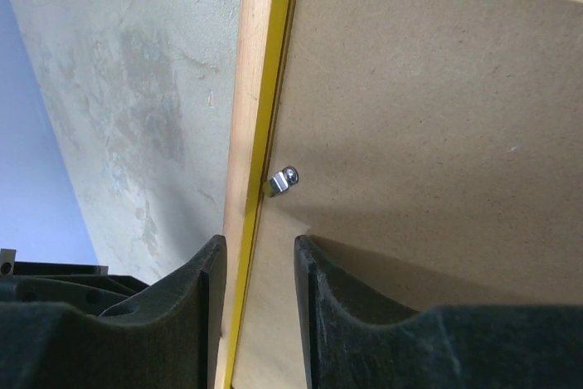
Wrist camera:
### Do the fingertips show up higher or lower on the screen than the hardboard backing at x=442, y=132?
In the image, the fingertips appear lower than the hardboard backing at x=442, y=132.

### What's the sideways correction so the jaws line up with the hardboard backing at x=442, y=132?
It's 0.048 meters right.

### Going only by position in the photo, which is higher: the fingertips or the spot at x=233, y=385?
In the photo, the fingertips appear higher than the spot at x=233, y=385.

